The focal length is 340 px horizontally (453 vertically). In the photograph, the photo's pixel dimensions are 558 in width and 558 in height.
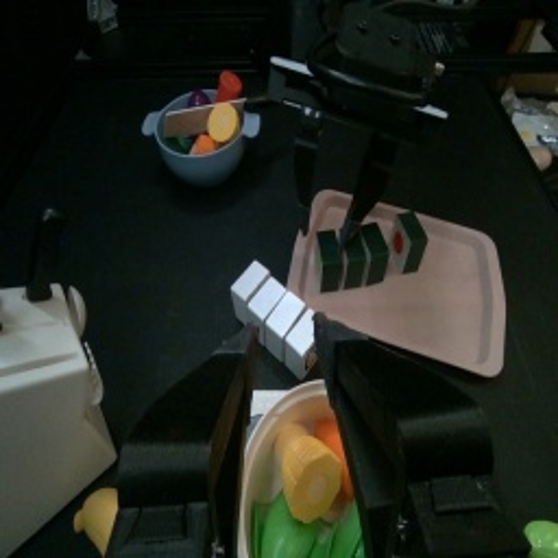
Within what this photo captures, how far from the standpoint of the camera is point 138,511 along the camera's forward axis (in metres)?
0.069
